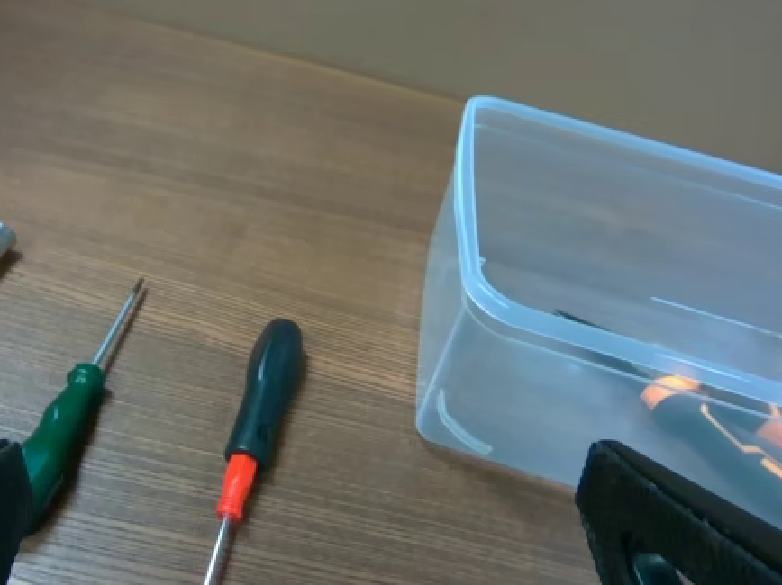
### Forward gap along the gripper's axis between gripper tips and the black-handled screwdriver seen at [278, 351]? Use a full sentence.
The forward distance from the fingertips along the approach axis to the black-handled screwdriver seen at [278, 351] is 153 mm.

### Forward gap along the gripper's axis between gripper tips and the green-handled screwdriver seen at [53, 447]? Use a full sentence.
The forward distance from the fingertips along the approach axis to the green-handled screwdriver seen at [53, 447] is 95 mm.

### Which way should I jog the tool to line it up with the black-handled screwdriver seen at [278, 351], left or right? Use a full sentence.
The side of the gripper that the black-handled screwdriver seen at [278, 351] is on is the left.

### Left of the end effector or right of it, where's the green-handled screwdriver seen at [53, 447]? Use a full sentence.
Aligning the TCP with the green-handled screwdriver seen at [53, 447] requires a shift to the left.

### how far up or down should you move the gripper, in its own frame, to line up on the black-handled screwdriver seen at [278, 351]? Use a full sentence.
The TCP, moving up or down in gripper coordinates to center on the black-handled screwdriver seen at [278, 351], needs to go 83 mm down.

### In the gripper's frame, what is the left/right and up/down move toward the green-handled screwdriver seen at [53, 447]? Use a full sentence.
To line the gripper up with the green-handled screwdriver seen at [53, 447] in its own frame, it should move 96 mm left and 87 mm down.

